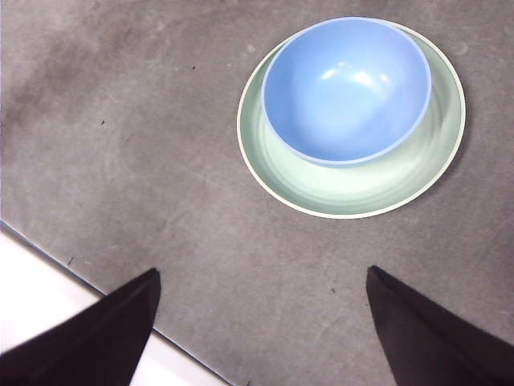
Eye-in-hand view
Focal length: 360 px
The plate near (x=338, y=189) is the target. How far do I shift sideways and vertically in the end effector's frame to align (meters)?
0.069 meters to the right, then 0.046 meters down
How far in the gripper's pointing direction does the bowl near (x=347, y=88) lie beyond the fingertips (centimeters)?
Approximately 27.4 centimeters
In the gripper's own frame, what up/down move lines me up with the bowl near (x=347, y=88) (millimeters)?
37 millimeters up
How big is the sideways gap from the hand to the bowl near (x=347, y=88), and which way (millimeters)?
84 millimeters to the right
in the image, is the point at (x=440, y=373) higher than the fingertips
No
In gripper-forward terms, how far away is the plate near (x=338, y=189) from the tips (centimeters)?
Approximately 20.7 centimeters
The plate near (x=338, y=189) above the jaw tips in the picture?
Yes
